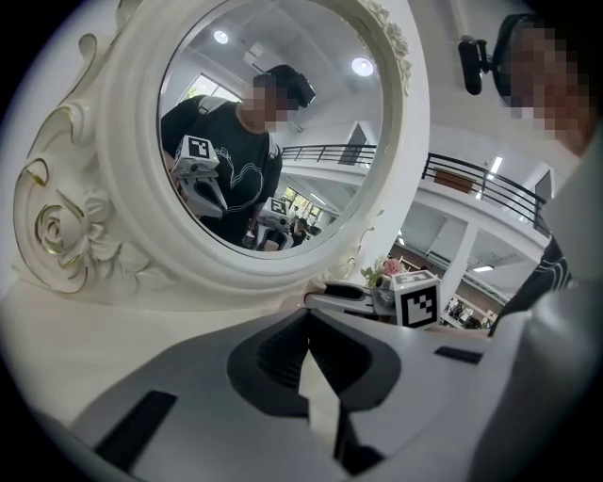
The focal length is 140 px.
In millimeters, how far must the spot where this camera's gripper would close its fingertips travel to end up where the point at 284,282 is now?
138

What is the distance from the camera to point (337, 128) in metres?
3.698

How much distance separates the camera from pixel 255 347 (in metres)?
0.054

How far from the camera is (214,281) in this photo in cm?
15.4

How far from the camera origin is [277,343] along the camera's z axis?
0.220 feet

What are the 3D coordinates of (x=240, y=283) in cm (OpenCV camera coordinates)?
(-8.6, 6.0, 18.2)

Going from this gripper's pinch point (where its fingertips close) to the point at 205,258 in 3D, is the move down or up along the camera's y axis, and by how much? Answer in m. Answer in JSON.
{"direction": "up", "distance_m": 0.034}

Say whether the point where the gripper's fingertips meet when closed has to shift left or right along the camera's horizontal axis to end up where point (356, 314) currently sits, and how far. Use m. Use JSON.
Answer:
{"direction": "right", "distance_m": 0.066}

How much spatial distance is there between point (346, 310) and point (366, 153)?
4401 mm

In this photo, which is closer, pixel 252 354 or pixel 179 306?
pixel 252 354

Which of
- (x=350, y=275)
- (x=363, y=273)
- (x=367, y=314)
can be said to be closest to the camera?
(x=367, y=314)

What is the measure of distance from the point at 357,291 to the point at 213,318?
0.241m

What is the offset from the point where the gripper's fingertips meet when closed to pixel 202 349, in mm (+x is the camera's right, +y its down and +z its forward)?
(-52, -5, -64)

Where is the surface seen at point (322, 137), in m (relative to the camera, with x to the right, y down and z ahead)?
(0.634, -3.345, 4.022)

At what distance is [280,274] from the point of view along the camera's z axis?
228 mm

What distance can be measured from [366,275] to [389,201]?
281 millimetres

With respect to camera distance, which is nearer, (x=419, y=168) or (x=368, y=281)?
(x=368, y=281)

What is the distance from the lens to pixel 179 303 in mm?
147

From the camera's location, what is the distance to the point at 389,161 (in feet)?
1.081

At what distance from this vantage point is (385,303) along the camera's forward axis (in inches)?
6.78

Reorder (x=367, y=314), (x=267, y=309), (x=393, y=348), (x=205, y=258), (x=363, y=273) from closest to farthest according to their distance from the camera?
(x=393, y=348), (x=205, y=258), (x=367, y=314), (x=267, y=309), (x=363, y=273)

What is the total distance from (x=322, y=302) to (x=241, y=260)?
0.129 metres

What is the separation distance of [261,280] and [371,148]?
4466 millimetres

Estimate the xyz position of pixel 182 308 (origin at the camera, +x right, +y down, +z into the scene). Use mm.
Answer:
(-170, 96, 153)

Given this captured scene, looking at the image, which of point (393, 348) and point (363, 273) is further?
point (363, 273)

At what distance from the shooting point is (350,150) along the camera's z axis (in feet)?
11.801

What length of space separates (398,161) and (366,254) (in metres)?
0.339
